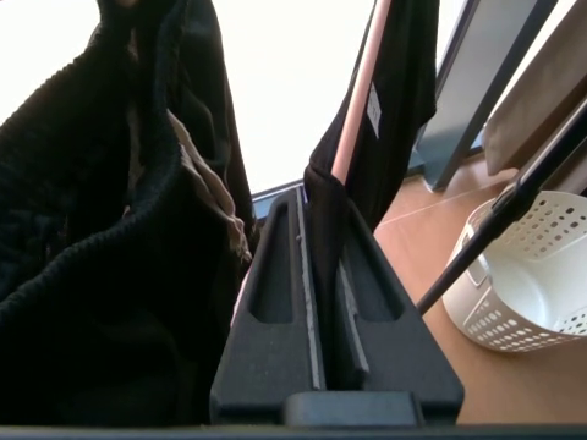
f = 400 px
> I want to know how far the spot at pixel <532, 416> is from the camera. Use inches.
40.4 in
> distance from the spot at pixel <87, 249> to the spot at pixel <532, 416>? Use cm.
122.3 cm
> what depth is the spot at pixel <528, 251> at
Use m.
1.164 m
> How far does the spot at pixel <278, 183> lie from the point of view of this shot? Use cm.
140.9 cm
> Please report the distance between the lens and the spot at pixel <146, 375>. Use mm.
202 mm
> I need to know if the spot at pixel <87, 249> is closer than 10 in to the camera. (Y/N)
Y
